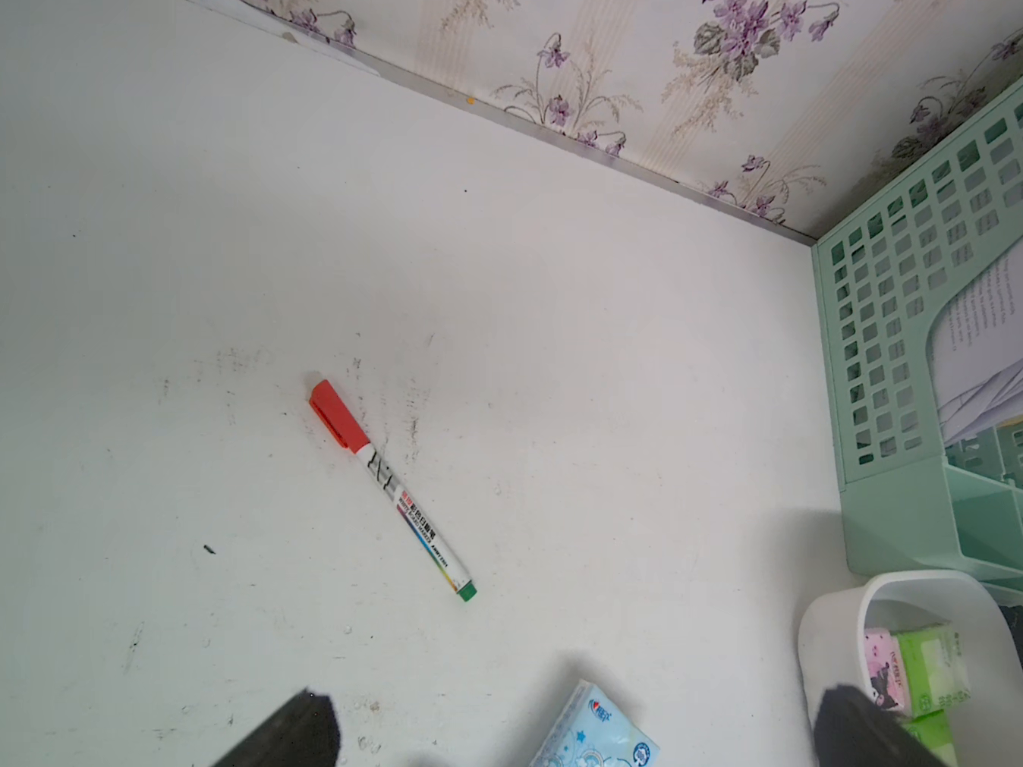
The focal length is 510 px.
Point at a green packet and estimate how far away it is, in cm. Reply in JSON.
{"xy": [930, 649], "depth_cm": 38.0}
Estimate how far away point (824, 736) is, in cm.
9.4
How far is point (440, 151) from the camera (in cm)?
38.8
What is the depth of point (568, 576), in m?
0.324
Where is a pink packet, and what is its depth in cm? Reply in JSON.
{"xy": [885, 659], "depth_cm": 36.5}
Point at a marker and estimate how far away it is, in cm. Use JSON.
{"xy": [328, 403], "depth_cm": 28.8}
